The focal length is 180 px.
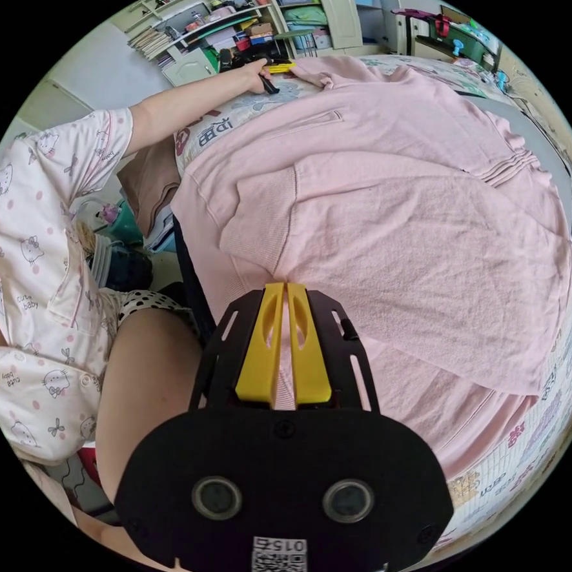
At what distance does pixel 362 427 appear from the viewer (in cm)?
4.2

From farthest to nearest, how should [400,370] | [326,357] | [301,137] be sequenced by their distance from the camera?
1. [301,137]
2. [400,370]
3. [326,357]

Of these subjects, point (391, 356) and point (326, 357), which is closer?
point (326, 357)

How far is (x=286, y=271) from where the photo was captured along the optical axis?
0.206 metres

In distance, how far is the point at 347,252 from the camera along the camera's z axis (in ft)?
0.637

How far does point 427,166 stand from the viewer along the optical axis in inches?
6.85

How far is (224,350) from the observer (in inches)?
2.93

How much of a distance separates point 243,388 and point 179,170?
603 millimetres

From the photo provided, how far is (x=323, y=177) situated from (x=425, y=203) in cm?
13.3

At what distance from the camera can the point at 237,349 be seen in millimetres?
75

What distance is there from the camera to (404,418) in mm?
153

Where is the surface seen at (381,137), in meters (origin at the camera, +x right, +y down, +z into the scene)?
(0.145, -0.228, 0.202)

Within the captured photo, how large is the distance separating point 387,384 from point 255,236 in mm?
232

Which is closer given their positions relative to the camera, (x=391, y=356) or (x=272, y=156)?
(x=391, y=356)

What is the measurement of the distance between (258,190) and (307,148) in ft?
0.347

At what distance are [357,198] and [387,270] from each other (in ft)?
0.305

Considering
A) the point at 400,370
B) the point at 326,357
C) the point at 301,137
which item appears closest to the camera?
the point at 326,357

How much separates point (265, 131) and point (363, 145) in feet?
0.576

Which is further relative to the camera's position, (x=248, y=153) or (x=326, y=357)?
(x=248, y=153)

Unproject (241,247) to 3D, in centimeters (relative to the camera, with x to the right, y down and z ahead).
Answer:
(-5.6, -4.8, 22.2)

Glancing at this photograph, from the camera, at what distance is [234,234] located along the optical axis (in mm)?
226

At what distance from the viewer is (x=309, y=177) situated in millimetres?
204

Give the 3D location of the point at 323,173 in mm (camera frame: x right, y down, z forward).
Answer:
(47, -141, 202)
